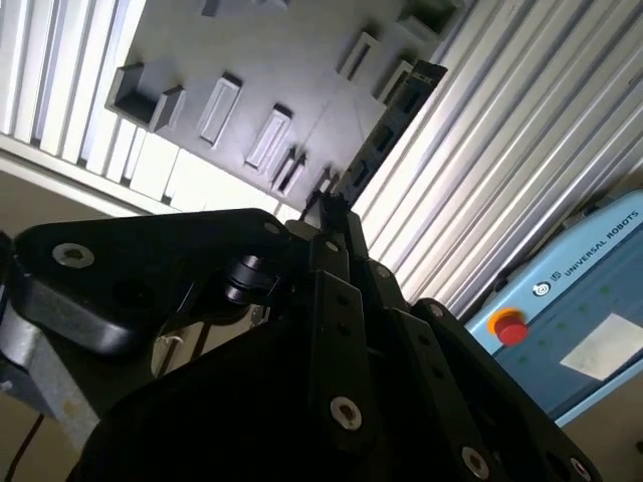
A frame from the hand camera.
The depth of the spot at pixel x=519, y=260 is 0.416m.
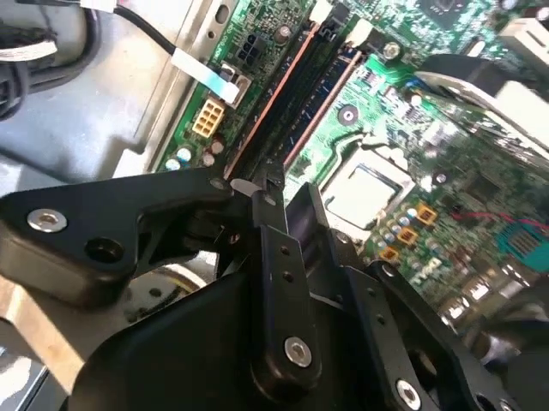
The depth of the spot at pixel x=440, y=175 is 0.213m.
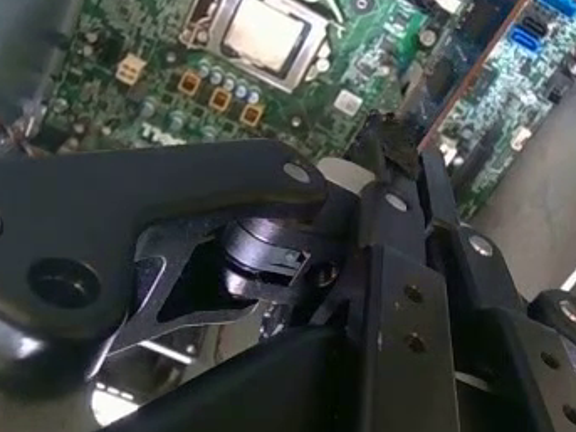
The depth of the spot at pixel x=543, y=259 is 0.302m.
